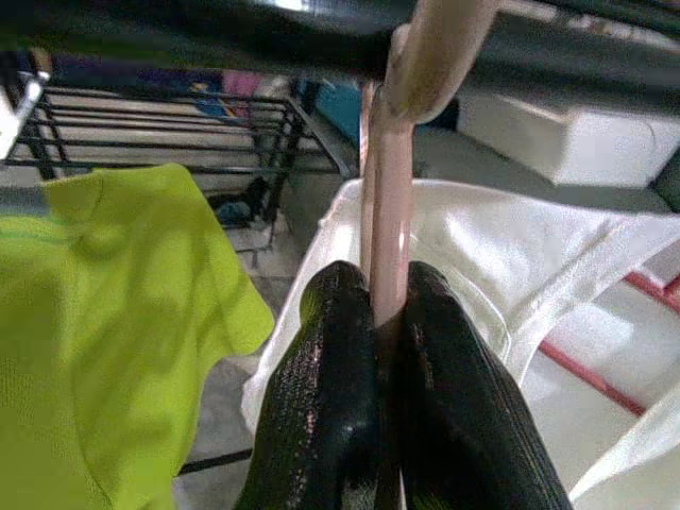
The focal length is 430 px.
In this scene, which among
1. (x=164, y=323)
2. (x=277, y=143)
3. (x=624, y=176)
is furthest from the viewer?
(x=277, y=143)

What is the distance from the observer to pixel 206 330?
31.1cm

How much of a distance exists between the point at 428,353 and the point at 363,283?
0.02 meters

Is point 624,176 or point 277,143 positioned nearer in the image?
point 624,176

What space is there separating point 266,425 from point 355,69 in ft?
0.21

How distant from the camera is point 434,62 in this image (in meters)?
0.06

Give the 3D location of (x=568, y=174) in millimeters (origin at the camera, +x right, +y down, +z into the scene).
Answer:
(433, -143, 816)

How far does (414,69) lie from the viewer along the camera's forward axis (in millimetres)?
68

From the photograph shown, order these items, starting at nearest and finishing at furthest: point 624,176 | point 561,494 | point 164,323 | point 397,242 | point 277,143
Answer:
point 561,494, point 397,242, point 164,323, point 624,176, point 277,143

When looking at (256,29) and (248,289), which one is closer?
(256,29)

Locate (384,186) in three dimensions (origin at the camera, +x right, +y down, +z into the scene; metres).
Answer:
(0.008, -0.012, 0.078)

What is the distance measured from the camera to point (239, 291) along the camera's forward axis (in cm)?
33.1

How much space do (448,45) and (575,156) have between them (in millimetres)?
845

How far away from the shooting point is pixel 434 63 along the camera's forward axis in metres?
0.06

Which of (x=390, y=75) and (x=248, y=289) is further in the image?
(x=248, y=289)

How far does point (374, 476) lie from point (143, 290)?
255 millimetres

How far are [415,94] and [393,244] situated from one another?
1.01 inches

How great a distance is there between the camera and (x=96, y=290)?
259 millimetres

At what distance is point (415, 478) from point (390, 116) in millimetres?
59

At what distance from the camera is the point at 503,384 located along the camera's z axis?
0.207 feet

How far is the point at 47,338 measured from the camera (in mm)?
238

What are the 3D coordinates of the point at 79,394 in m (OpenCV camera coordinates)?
(-0.151, 0.083, 0.249)

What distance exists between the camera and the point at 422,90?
70mm
